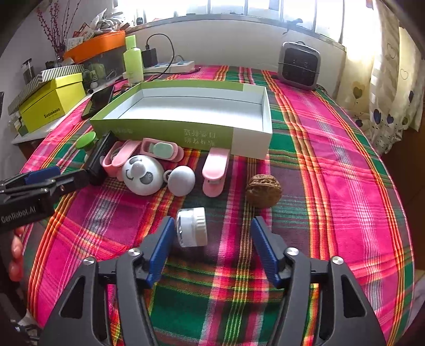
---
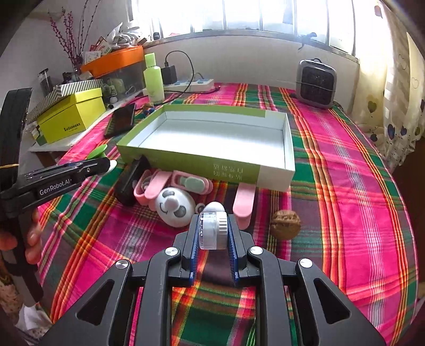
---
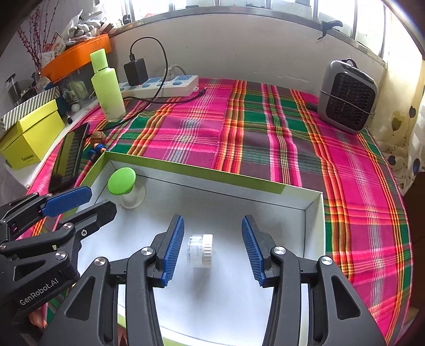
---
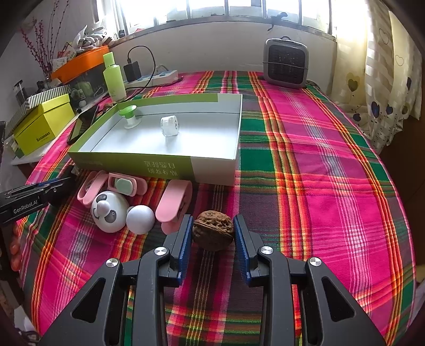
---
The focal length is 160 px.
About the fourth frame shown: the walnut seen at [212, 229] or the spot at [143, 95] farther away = The spot at [143, 95].
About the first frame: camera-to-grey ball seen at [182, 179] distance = 13.0 cm.
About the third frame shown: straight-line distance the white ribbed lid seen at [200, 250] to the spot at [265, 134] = 18.5 cm.
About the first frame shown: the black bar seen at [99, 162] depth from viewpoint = 14.7 cm.
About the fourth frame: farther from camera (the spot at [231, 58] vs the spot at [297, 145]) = The spot at [231, 58].
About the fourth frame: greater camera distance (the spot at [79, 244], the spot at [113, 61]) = The spot at [113, 61].
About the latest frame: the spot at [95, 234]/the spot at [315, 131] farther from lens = The spot at [315, 131].
